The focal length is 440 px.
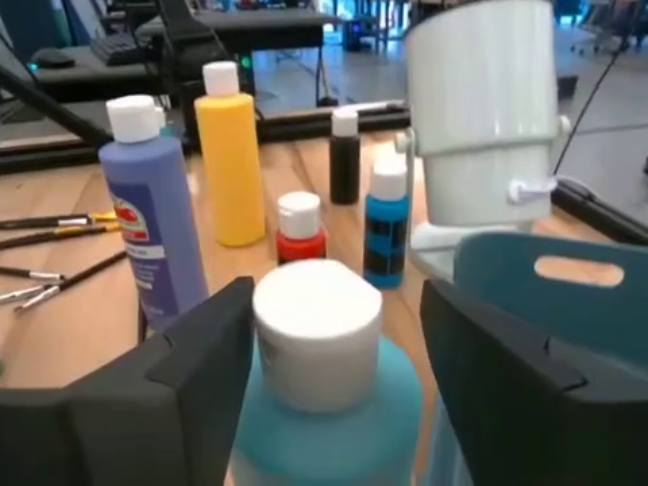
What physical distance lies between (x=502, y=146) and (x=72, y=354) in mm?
335

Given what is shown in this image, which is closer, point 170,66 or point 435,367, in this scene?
point 435,367

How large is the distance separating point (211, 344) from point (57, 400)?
0.035 m

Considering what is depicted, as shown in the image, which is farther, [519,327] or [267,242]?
[267,242]

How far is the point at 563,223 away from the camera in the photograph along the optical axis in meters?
0.449

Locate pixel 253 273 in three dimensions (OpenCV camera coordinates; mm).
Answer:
(-63, 27, 384)

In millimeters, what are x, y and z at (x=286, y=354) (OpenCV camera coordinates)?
(-7, 22, 87)

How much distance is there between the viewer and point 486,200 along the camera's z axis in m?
0.312

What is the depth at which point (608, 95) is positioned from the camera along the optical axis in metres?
4.022

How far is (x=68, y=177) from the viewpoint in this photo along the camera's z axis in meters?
0.587

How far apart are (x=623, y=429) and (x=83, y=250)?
0.463 meters

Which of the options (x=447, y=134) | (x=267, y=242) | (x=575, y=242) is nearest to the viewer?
(x=575, y=242)

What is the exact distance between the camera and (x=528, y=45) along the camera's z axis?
295 millimetres

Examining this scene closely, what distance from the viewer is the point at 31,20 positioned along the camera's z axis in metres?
4.257

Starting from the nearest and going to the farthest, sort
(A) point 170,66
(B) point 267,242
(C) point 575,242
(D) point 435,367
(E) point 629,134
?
(D) point 435,367, (C) point 575,242, (B) point 267,242, (A) point 170,66, (E) point 629,134

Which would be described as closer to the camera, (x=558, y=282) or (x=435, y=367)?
(x=435, y=367)

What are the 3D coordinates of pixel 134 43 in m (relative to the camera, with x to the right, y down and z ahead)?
(-0.478, -0.501, 1.072)

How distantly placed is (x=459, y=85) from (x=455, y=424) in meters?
0.267

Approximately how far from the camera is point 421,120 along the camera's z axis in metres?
0.330

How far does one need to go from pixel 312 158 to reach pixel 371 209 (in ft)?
1.035

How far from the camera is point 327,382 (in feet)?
0.290

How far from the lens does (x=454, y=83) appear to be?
0.305m

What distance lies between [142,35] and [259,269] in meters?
0.867
